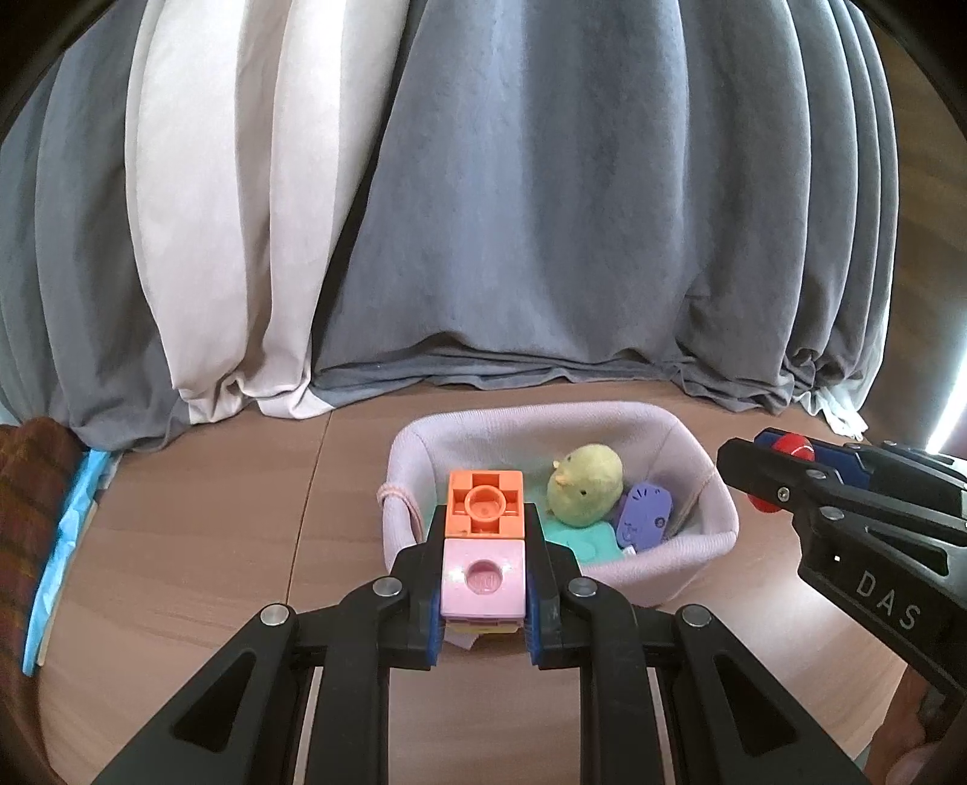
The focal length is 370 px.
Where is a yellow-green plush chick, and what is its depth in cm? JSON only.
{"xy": [585, 483], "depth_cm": 24.9}
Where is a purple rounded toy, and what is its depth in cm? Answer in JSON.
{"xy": [642, 513], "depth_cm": 27.0}
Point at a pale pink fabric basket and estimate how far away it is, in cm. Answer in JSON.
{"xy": [659, 451], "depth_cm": 28.1}
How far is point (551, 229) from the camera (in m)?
0.42
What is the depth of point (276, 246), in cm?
30.8
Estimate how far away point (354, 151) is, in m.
0.29
